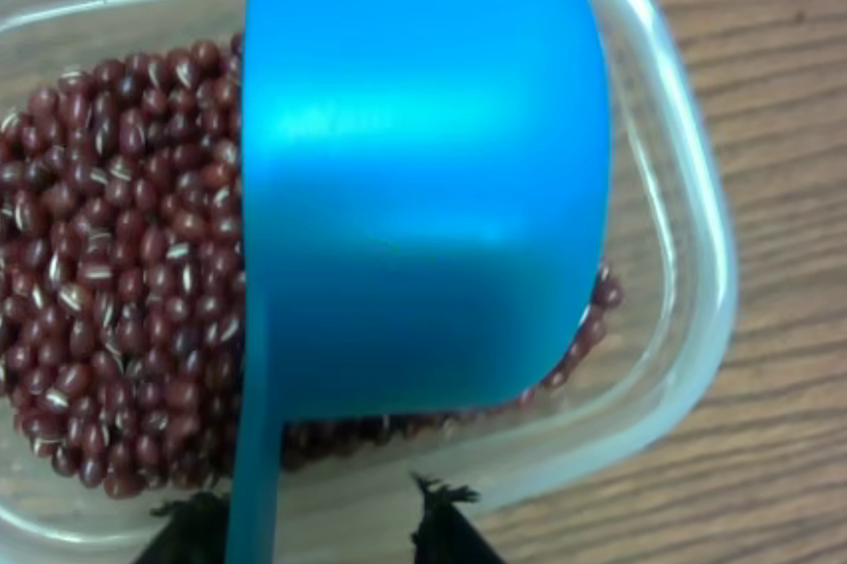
If the frame stays fixed, which way must the picture move to put the beans in the centre, left or right?
=> right
If a conveyor moved the beans sideways until it reached the gripper, would it carry the beans left or right in the camera image?
=> right
